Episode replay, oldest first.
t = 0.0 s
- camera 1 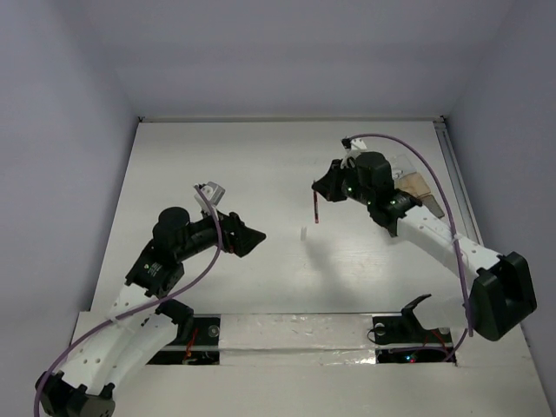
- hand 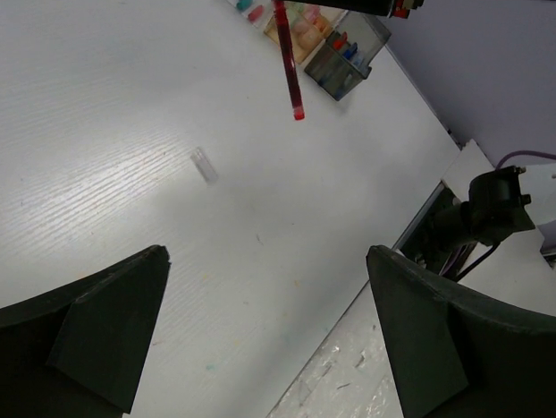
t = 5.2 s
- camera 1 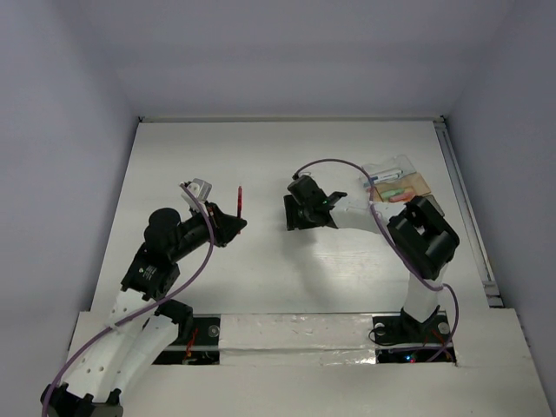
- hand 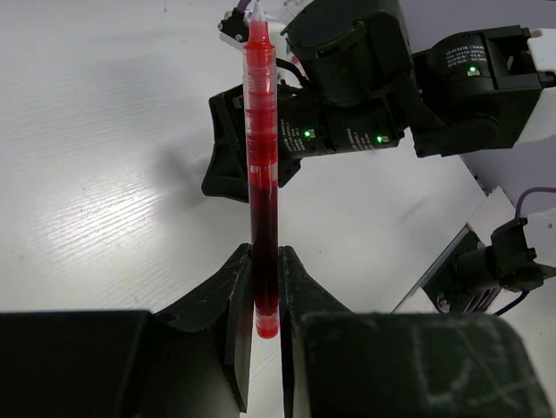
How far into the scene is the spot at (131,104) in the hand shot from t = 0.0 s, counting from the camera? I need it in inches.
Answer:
14.6
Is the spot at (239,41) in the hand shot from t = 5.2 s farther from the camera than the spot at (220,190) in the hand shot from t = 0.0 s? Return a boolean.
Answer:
false
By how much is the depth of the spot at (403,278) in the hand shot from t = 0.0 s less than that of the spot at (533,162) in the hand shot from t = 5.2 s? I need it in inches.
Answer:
22.9
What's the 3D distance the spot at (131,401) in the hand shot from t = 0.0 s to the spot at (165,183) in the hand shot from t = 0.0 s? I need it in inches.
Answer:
10.7
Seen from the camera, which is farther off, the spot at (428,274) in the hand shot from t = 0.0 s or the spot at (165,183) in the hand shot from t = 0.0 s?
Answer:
spot at (165,183) in the hand shot from t = 0.0 s
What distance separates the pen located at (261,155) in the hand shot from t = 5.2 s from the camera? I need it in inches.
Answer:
4.2
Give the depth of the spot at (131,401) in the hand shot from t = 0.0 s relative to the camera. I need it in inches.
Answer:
4.5
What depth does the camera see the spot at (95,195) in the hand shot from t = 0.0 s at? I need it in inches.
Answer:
12.6
